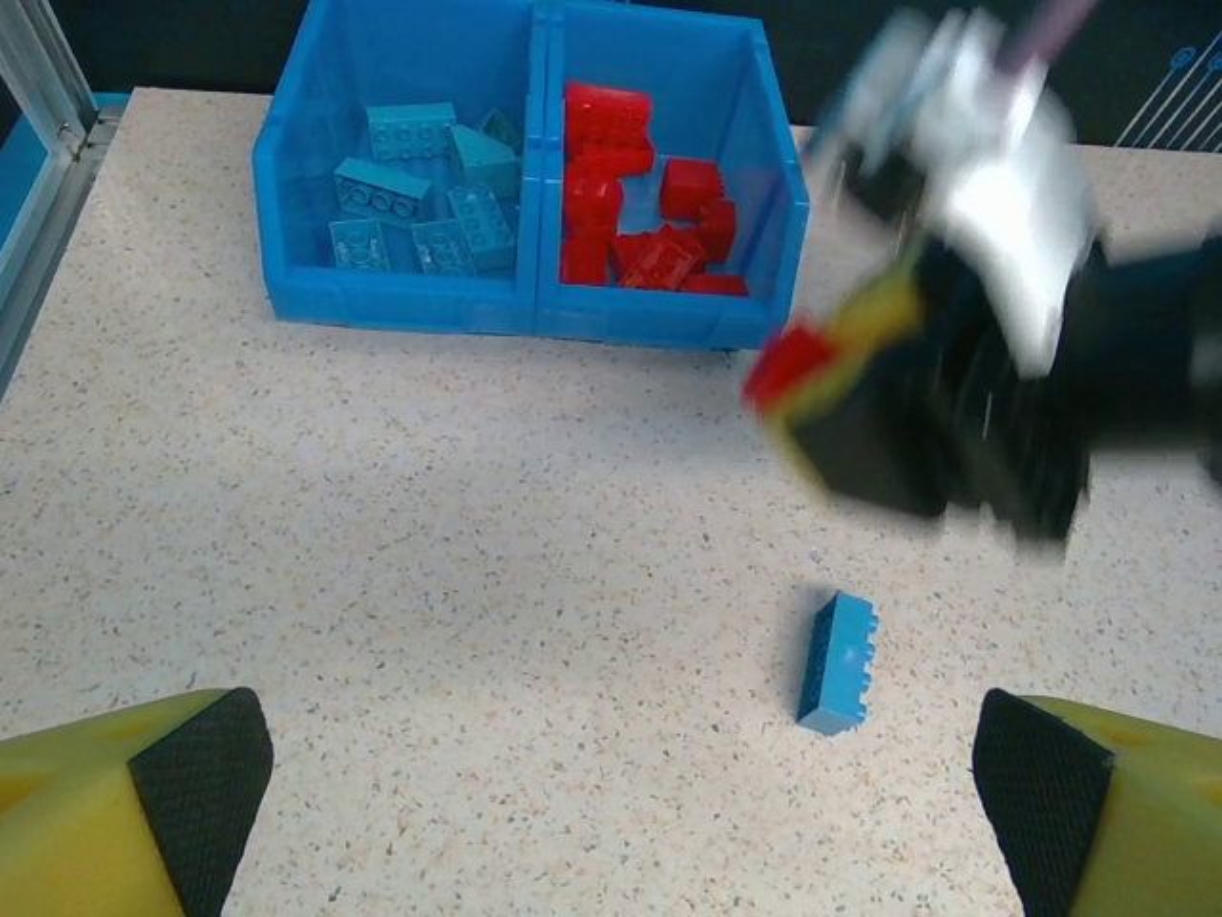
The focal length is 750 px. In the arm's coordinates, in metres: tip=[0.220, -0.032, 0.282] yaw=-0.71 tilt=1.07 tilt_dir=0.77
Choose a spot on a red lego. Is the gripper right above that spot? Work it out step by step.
Red lego: at (787, 363)
Going straight down, the gripper lands at: (527, 886)
Gap right in the picture ≈ 0.071 m
Gap up in the picture ≈ 0.147 m
Picture right, in the arm's axes = (cos(yaw), sin(yaw)) = (cos(-0.71), sin(-0.71)) = (0.758, -0.652)
Picture up, in the arm's axes = (-sin(yaw), cos(yaw)) = (0.652, 0.758)
Move = gap right · picture right + gap up · picture up = 0.071 · (0.758, -0.652) + 0.147 · (0.652, 0.758) = (0.150, 0.065) m
Target = tip + move = (0.220, -0.032) + (0.150, 0.065) = (0.370, 0.033) m
Length of the move = √(0.150² + 0.065²) = 0.163 m
Lined up (within 0.02 m)? 0.163 ≥ 0.02, so no
